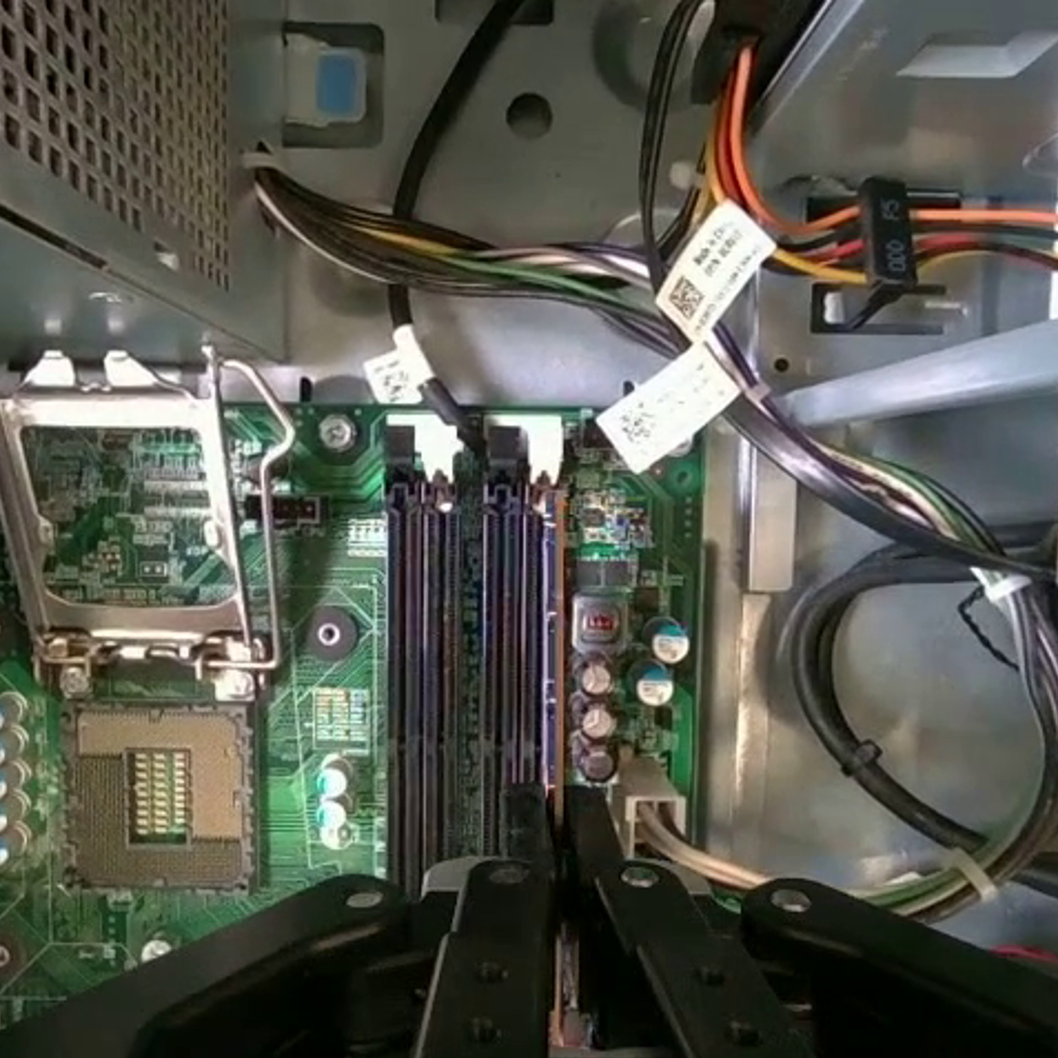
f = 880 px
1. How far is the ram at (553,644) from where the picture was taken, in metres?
~0.18 m
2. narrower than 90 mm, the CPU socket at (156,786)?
yep
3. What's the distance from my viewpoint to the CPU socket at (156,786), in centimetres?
~19 cm
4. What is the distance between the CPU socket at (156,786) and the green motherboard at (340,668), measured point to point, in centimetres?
~5 cm
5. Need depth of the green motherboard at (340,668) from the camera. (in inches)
~8 in
